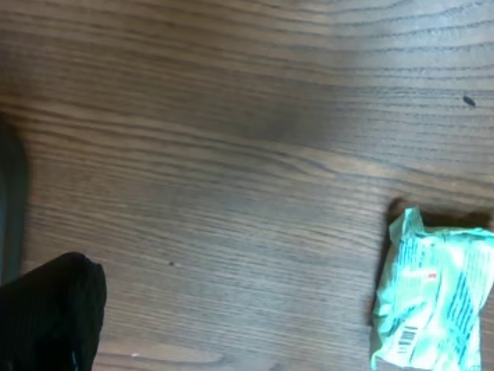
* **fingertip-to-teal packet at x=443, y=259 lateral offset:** Right by 7.7 cm
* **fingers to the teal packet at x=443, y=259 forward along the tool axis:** 13.4 cm
